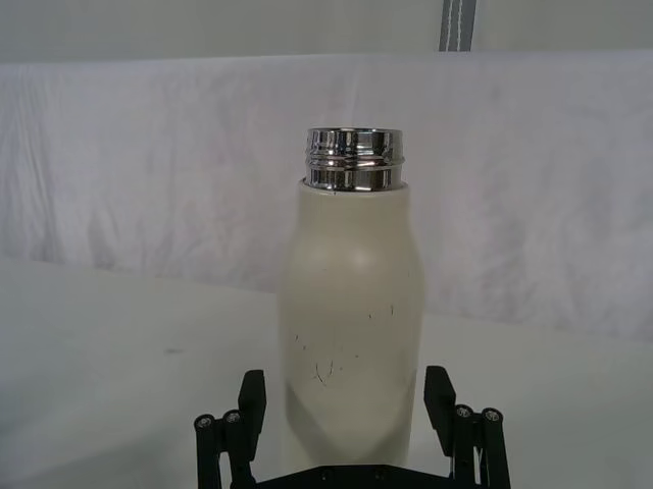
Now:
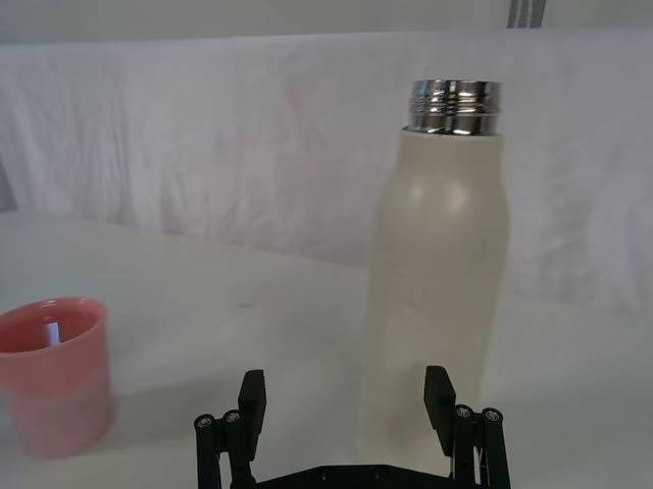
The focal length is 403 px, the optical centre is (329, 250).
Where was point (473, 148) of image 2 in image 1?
[376, 205]
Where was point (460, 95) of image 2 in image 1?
[358, 147]
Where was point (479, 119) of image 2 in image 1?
[380, 173]
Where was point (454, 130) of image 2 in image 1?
[354, 187]
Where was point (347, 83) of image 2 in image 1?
[279, 106]
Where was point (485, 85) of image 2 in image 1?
[383, 135]
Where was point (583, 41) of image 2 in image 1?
[507, 65]
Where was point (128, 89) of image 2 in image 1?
[45, 113]
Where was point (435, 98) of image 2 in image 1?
[330, 151]
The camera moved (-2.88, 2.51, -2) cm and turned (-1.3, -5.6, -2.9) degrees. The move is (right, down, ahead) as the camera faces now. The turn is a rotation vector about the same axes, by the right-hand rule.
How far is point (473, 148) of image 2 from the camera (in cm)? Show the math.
Match in image 1: (376, 205)
Lens distortion: small
Without the rotation = (376, 205) rotated by (1.3, 5.6, 2.9) degrees = (419, 198)
Disparity in x = 419 − 473 = -54 px
Pixels from centre = 419 − 329 = 90 px
Depth = (focal length × move right − pixels from centre × move ahead) / disparity = (403 × (-2.88) − 90 × (-2)) / (-54) = (-1160.64 − (-180)) / (-54) = -980.64 / (-54) = 18.2 cm
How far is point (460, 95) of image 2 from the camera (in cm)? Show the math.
Match in image 1: (358, 147)
Lens distortion: small
Without the rotation = (358, 147) rotated by (1.3, 5.6, 2.9) degrees = (404, 138)
Disparity in x = 404 − 460 = -56 px
Pixels from centre = 404 − 329 = 75 px
Depth = (focal length × move right − pixels from centre × move ahead) / disparity = (403 × (-2.88) − 75 × (-2)) / (-56) = (-1160.64 − (-150)) / (-56) = -1010.64 / (-56) = 18.0 cm
